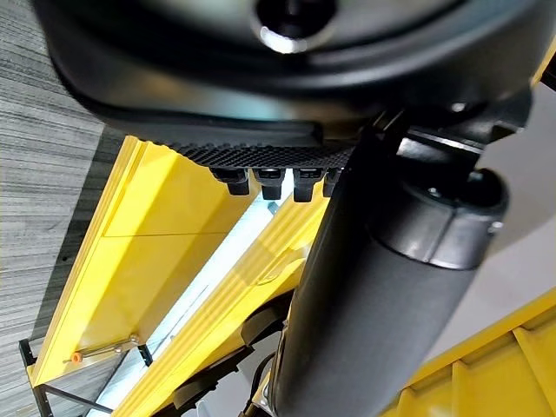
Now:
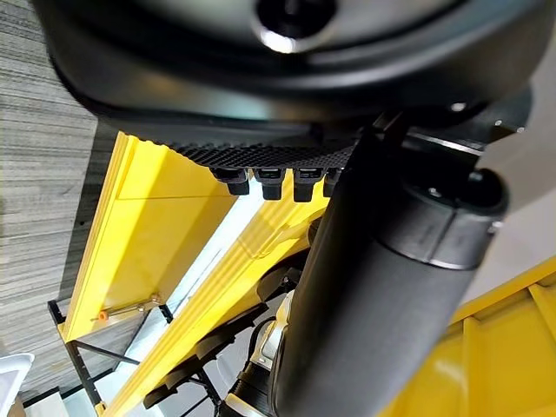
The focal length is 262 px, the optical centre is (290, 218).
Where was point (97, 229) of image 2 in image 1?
[80, 266]
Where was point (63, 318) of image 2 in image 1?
[34, 359]
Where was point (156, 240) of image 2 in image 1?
[141, 277]
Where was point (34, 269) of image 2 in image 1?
[9, 306]
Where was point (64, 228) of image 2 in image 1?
[46, 263]
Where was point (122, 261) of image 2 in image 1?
[102, 299]
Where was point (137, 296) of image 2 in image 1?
[115, 336]
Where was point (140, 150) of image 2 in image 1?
[131, 190]
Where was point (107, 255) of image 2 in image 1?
[87, 294]
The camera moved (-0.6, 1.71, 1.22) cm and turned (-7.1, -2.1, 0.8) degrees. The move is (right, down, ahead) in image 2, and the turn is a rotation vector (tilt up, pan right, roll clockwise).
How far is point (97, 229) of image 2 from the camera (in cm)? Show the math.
Same point in image 1: (80, 266)
Lens distortion: small
With the camera's turn undone = (80, 266) rotated by (7.1, 2.1, -0.8) degrees = (99, 235)
Disparity in y = 235 - 229 = 6 px, too small to triangulate
Estimated depth: about 71.2 cm
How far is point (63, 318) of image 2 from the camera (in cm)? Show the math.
Same point in image 1: (34, 359)
Lens distortion: too large to triangulate
Estimated depth: about 110.5 cm
